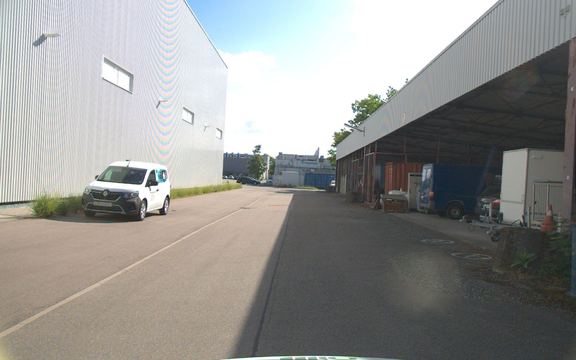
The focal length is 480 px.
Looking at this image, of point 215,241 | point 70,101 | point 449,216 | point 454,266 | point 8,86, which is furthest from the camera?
point 449,216

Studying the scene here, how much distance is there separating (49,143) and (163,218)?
5.92 metres

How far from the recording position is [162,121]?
33.7m

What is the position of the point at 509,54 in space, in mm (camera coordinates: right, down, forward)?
(4870, -2621, 10889)

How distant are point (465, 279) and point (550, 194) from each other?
457 cm

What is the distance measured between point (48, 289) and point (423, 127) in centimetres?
2730

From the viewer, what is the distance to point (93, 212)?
14.9 meters

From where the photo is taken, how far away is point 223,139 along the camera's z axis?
60.5 meters

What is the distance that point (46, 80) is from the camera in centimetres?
1825

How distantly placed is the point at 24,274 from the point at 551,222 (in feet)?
27.7

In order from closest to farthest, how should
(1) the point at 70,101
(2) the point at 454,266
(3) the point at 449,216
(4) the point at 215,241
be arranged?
(2) the point at 454,266
(4) the point at 215,241
(1) the point at 70,101
(3) the point at 449,216

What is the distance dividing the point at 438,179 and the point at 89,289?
16746 mm

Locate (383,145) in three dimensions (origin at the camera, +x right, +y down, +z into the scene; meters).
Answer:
(8.67, -2.90, 46.02)

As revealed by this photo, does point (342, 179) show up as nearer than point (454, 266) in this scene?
No

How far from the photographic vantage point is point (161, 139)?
110ft

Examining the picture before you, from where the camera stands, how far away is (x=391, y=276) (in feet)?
25.9

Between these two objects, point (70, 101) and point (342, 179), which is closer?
point (70, 101)

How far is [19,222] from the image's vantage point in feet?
42.2

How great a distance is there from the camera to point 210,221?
17318 millimetres

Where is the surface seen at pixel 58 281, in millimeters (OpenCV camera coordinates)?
(-3360, 1437, 6965)

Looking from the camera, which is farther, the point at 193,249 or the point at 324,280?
the point at 193,249

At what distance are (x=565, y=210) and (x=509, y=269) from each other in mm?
1474

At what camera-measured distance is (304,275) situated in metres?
7.78
